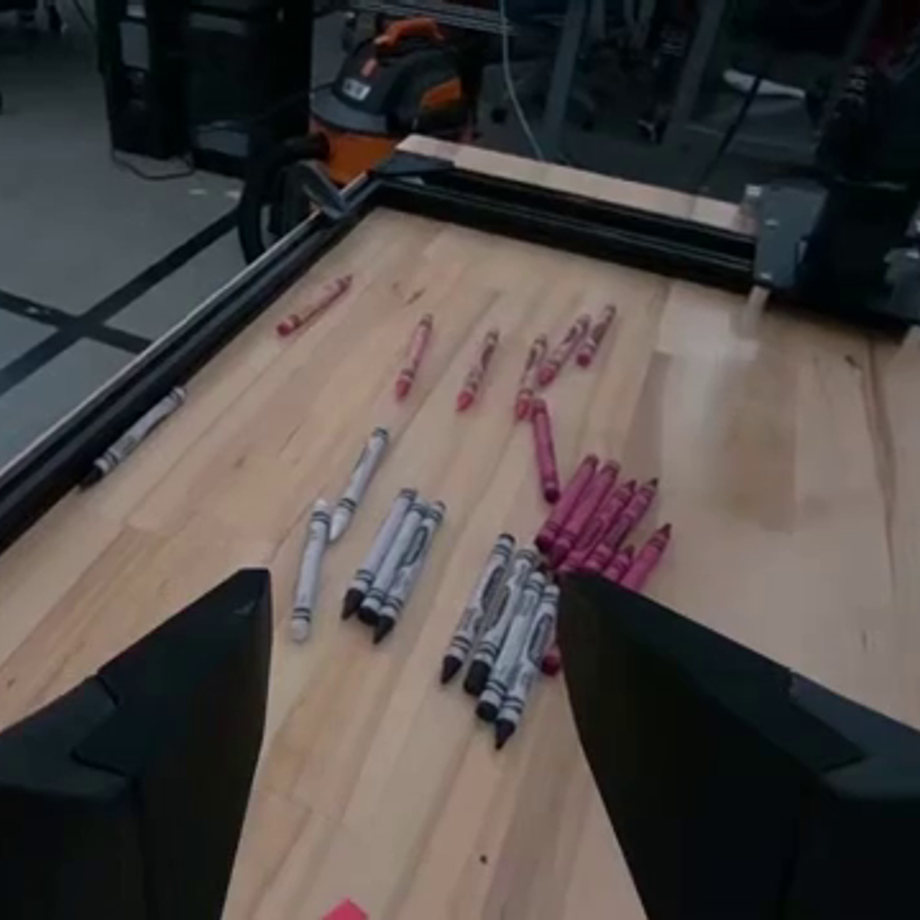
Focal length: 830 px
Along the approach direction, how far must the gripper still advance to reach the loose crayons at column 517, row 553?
Close to 254 millimetres.
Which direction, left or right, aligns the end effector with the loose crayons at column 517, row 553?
Right for the loose crayons at column 517, row 553.
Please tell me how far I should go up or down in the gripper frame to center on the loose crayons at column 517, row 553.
Shift 114 millimetres down.
